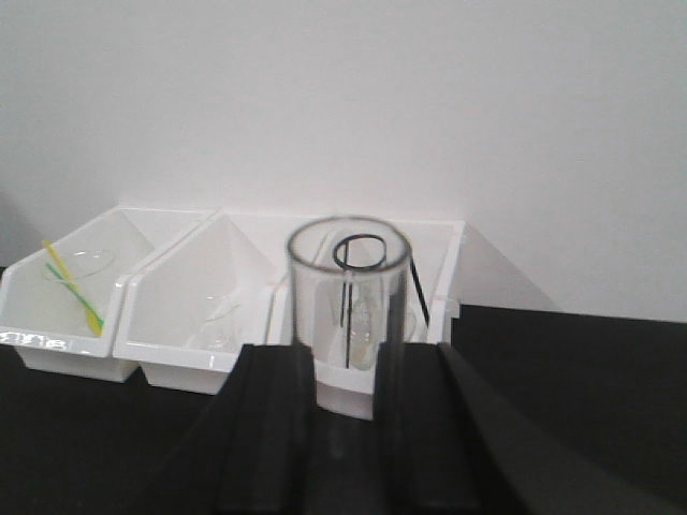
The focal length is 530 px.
hey which is further back, point column 444, row 446 or point column 342, row 46
point column 342, row 46
Which has the larger depth value, point column 392, row 383 or point column 507, row 230?
point column 507, row 230
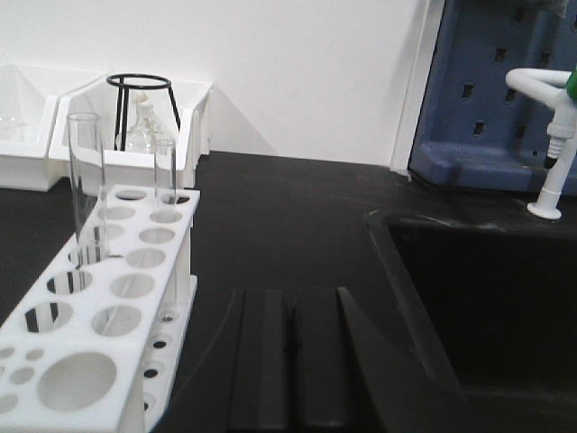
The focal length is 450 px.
hey which is further back, point column 0, row 146 or point column 193, row 351
point column 0, row 146
Which has the larger depth value, point column 330, row 414 or point column 342, row 68?
point column 342, row 68
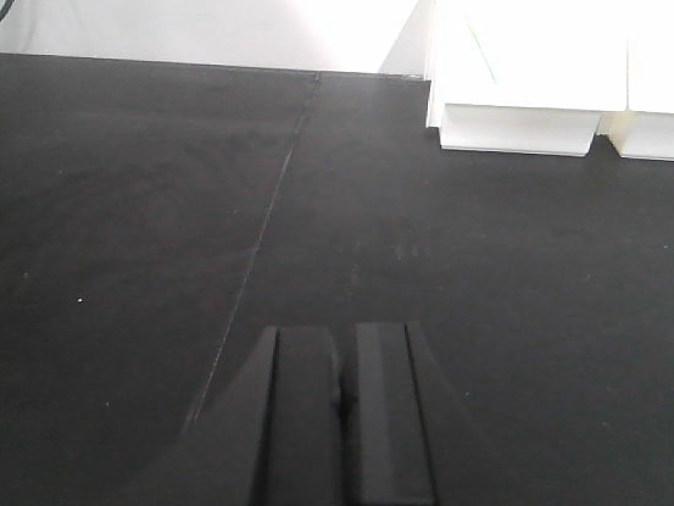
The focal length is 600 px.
hey which is further back, point column 479, row 350 or point column 40, row 204
point column 40, row 204
Which has the larger depth value, point column 184, row 161 or point column 99, row 498?
point column 184, row 161
